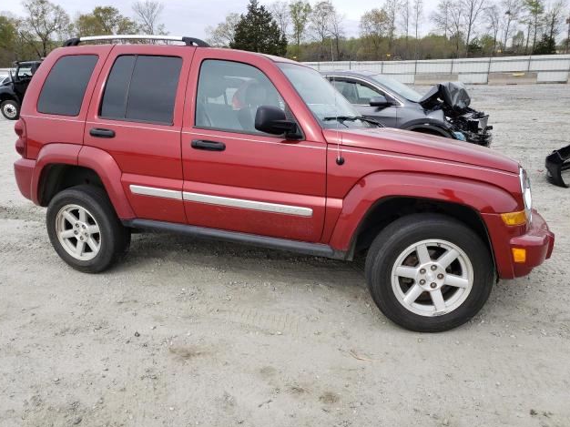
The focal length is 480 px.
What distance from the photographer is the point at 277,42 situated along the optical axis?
2219 inches

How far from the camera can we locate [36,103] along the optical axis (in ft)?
13.9

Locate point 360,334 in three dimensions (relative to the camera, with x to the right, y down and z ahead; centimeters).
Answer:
(53, 86, 340)

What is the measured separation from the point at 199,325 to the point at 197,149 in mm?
1324

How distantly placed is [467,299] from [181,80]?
269 cm

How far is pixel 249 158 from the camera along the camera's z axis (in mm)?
3546

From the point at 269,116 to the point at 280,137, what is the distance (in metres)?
0.25

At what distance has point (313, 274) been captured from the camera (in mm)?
4345

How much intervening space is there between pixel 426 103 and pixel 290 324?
6.05 meters

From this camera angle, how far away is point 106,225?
13.6ft

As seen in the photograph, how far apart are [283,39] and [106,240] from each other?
2360 inches

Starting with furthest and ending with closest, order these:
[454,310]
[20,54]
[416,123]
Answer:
[20,54] > [416,123] > [454,310]

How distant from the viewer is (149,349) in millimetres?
3200

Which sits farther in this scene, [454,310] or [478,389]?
[454,310]

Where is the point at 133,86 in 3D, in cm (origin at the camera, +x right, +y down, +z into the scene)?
(-125, -105, 396)

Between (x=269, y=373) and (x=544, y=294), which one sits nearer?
(x=269, y=373)

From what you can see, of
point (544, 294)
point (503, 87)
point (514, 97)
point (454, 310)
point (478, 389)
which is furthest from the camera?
point (503, 87)

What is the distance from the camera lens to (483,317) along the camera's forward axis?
3.61m

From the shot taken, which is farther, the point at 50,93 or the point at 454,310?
the point at 50,93

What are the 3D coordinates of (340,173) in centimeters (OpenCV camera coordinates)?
(39, -28, 337)

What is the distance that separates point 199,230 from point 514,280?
274cm

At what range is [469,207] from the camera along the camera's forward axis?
315 cm

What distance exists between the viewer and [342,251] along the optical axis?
11.5 feet
